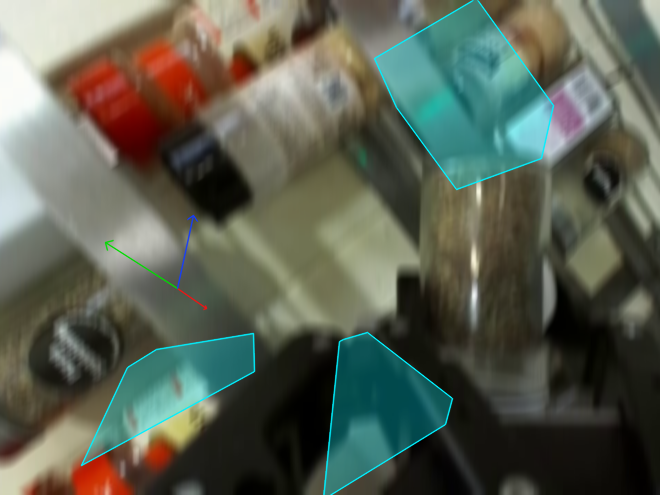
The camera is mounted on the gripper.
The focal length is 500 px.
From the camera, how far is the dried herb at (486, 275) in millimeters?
149
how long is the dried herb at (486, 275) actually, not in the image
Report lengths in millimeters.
56
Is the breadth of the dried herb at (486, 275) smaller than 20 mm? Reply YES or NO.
NO.
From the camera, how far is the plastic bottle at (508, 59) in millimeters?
276
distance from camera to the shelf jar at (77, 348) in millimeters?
192
